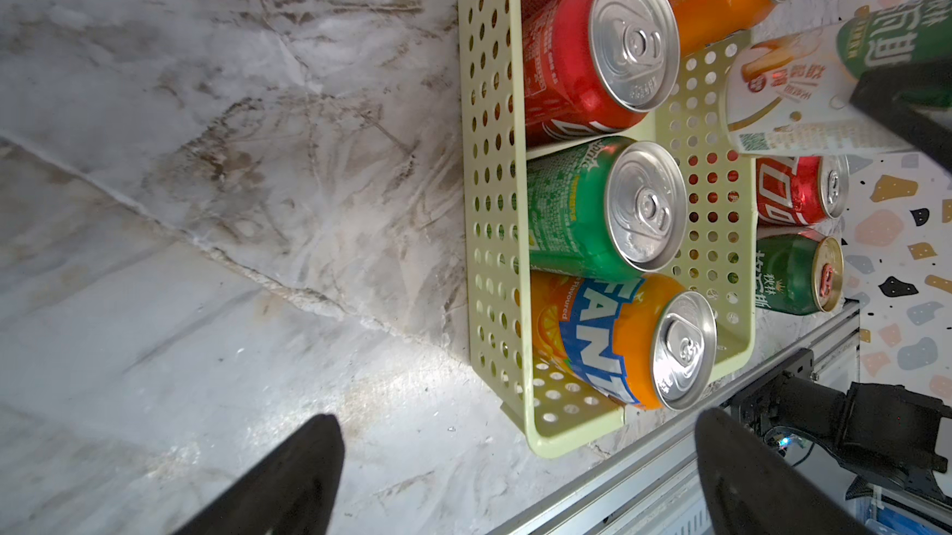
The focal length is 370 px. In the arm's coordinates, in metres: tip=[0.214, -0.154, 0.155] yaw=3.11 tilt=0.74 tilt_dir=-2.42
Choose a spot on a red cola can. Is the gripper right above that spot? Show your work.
Red cola can: at (602, 41)
Where the gripper would land: (382, 316)
Error right in the picture ~ 0.057 m
Error up in the picture ~ 0.119 m
Picture right, in the arm's axes = (cos(yaw), sin(yaw)) = (cos(3.11), sin(3.11)) = (-1.000, 0.032)
Picture up, in the arm's axes = (-sin(yaw), cos(yaw)) = (-0.032, -1.000)
Move = error right * picture right + error up * picture up = 0.057 * (-1.000, 0.032) + 0.119 * (-0.032, -1.000) = (-0.061, -0.117) m
Target = tip + move = (0.214, -0.154) + (-0.061, -0.117) = (0.153, -0.271) m
Length of the move = sqrt((-0.061)**2 + (-0.117)**2) = 0.132 m
Lined up (within 0.02 m)? 0.132 >= 0.02, so no
